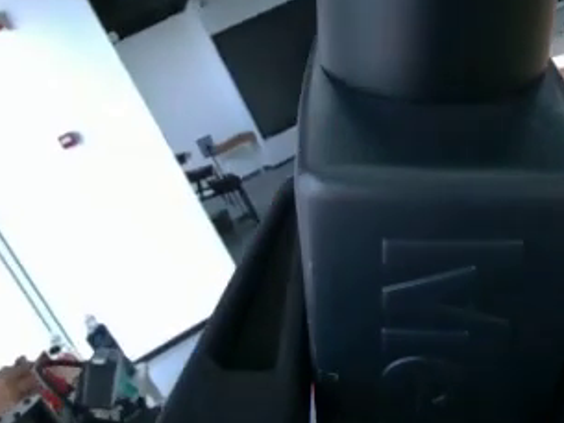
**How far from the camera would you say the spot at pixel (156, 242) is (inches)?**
151.1 inches.

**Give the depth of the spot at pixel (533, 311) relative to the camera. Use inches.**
2.8 inches.

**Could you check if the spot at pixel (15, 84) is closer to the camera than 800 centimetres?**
Yes.

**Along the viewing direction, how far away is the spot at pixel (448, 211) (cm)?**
6.4 centimetres.

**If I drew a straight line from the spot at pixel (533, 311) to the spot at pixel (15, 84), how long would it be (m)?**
4.007 metres.

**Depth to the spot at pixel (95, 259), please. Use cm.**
382.2 centimetres.

